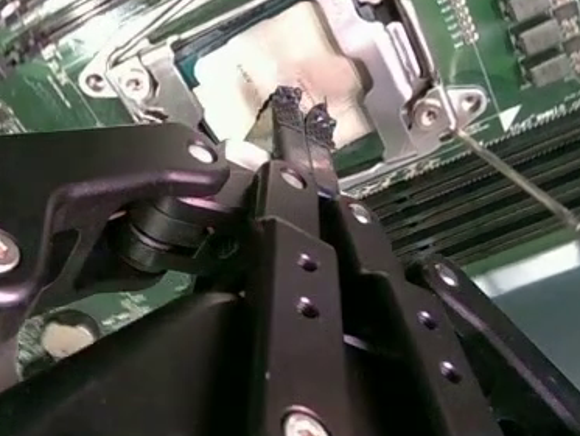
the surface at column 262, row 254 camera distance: 9.1 cm
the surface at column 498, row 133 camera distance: 18.9 cm
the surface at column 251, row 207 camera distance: 11.2 cm
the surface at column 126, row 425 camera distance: 6.3 cm
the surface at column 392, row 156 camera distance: 17.8 cm
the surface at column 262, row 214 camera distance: 10.4 cm
